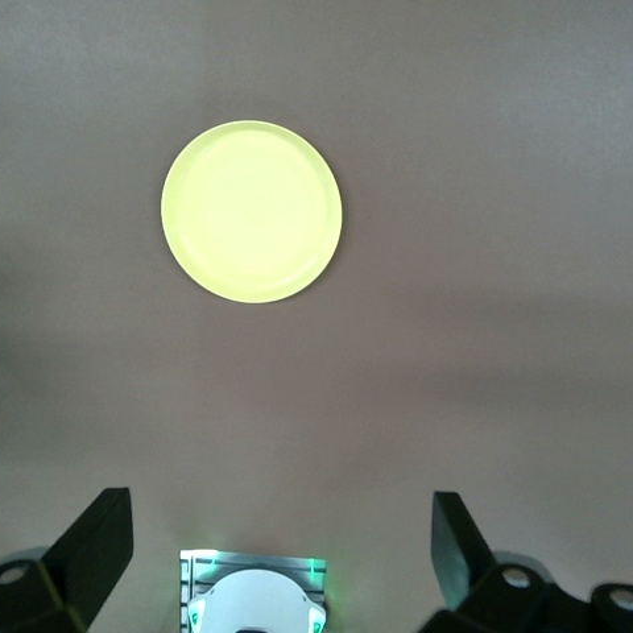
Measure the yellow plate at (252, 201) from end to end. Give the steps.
Real size ≈ 18.5 cm
Edge pixels: (251, 121), (251, 302)
Size in pixels = 302 - 121 = 181 px
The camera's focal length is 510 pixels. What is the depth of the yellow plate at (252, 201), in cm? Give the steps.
Depth = focal length · real size / size in pixels = 510 · 18.5 / 181 = 52.1 cm
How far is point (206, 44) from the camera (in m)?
0.49
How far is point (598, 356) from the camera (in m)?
0.59
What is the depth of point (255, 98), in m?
0.51
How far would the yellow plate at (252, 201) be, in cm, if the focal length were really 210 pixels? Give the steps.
Depth = focal length · real size / size in pixels = 210 · 18.5 / 181 = 21.5 cm
